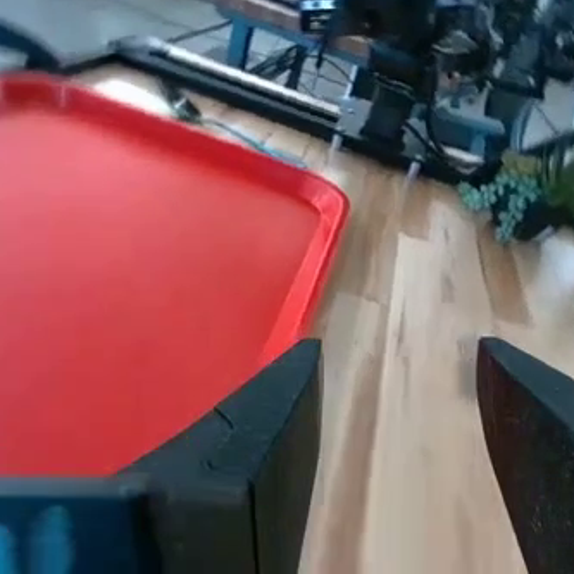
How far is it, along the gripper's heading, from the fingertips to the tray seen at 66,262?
0.248 m
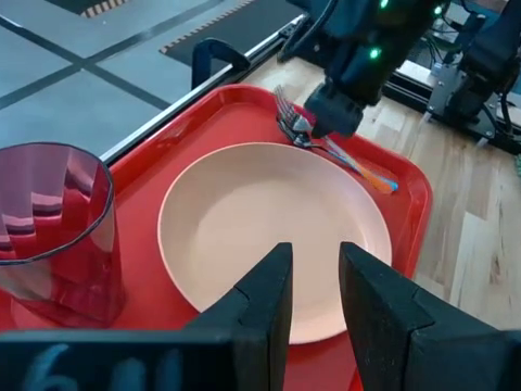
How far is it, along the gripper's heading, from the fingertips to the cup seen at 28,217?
0.133 m
